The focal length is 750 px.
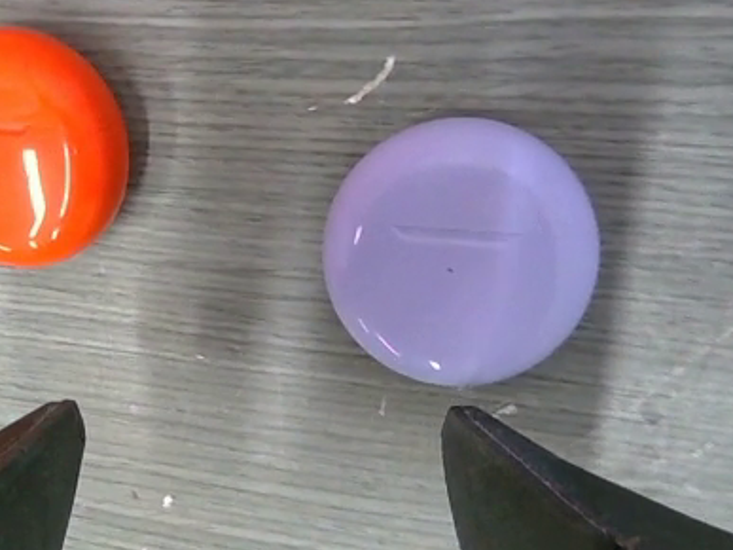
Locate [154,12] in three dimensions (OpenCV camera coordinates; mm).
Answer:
(-43, -54, 151)

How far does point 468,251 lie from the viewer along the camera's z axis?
0.446ft

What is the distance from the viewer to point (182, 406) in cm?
17.3

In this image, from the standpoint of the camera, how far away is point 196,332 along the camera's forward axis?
168 millimetres

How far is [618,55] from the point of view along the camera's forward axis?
0.460ft

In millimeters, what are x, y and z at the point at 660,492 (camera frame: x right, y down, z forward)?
(60, 45, 159)

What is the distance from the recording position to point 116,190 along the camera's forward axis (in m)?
0.150

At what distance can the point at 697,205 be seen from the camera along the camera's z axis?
14.4 centimetres

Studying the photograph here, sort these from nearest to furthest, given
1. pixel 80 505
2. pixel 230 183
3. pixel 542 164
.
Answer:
pixel 542 164
pixel 230 183
pixel 80 505

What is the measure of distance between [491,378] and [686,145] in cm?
5.4

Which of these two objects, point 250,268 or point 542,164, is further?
point 250,268

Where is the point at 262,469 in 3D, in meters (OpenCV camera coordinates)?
(-0.025, 0.046, 0.174)

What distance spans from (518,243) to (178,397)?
0.287 feet

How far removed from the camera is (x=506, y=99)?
145 millimetres

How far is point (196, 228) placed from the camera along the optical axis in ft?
0.530

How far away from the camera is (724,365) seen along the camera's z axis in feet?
0.494

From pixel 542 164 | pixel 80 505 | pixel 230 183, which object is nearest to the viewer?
pixel 542 164

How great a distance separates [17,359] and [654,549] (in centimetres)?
15.4

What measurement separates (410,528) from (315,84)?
0.100 metres

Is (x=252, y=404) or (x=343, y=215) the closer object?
(x=343, y=215)

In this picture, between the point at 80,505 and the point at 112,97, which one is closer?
the point at 112,97

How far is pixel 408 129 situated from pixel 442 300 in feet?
0.103

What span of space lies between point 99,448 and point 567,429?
0.112 m
